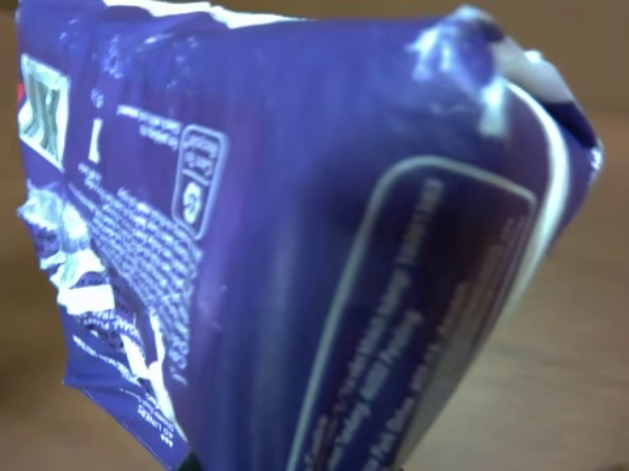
Prompt: Say the depth of point (46, 374). Give it in cm.
Response: Depth: 38.1 centimetres.

Prompt: Say the depth of point (5, 387). Give it in cm.
Response: Depth: 37.9 centimetres.

Prompt: Say the depth of point (0, 352). Give it in cm.
Response: Depth: 39.4 centimetres.

Prompt: Say the depth of point (577, 363). Give it in cm.
Response: Depth: 34.3 centimetres.

